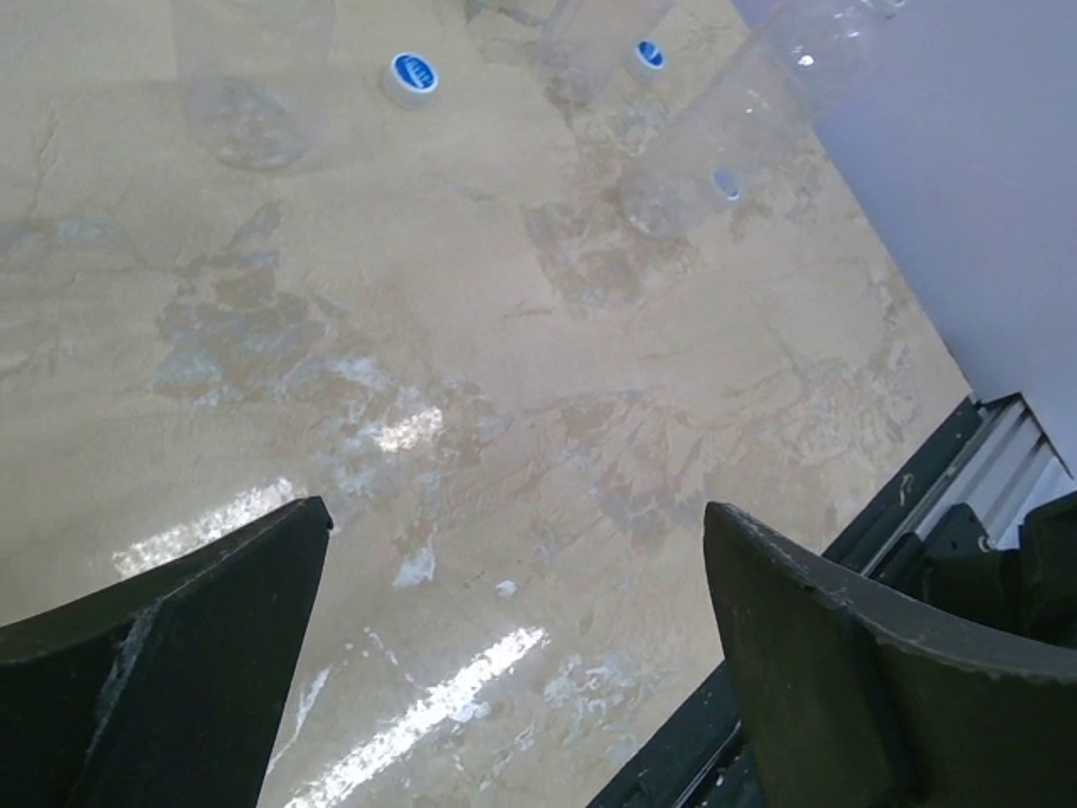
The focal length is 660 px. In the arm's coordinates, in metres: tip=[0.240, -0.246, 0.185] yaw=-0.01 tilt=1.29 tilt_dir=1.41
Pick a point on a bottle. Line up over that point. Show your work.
Bottle: at (798, 63)
Going straight down, the gripper lands at: (350, 604)
Error right in the picture: about 0.172 m
Error up in the picture: about 0.272 m
Picture right, in the arm's axes = (cos(yaw), sin(yaw)) = (cos(-0.01), sin(-0.01)) = (1.000, -0.010)
Picture up, in the arm's axes = (-sin(yaw), cos(yaw)) = (0.010, 1.000)
Move = error right * picture right + error up * picture up = 0.172 * (1.000, -0.010) + 0.272 * (0.010, 1.000) = (0.175, 0.270) m
New position = tip + move = (0.240, -0.246) + (0.175, 0.270) = (0.415, 0.024) m
Distance to move = sqrt(0.175^2 + 0.270^2) = 0.322 m
Lined up before the move (within 0.02 m)? 0.322 >= 0.02, so no
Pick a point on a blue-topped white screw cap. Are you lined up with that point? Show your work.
Blue-topped white screw cap: at (409, 83)
Going straight down, the gripper lands at: (350, 604)
Error right in the picture: about -0.005 m, ignoring height (the point only appears right of the landing spot because of the viewpoint)
Error up in the picture: about 0.299 m
Picture right, in the arm's axes = (cos(yaw), sin(yaw)) = (cos(-0.01), sin(-0.01)) = (1.000, -0.010)
Picture up, in the arm's axes = (-sin(yaw), cos(yaw)) = (0.010, 1.000)
Move = error right * picture right + error up * picture up = -0.005 * (1.000, -0.010) + 0.299 * (0.010, 1.000) = (-0.002, 0.299) m
New position = tip + move = (0.240, -0.246) + (-0.002, 0.299) = (0.238, 0.053) m
Distance to move = sqrt((-0.002)^2 + 0.299^2) = 0.299 m
Lined up (within 0.02 m)? 0.299 >= 0.02, so no
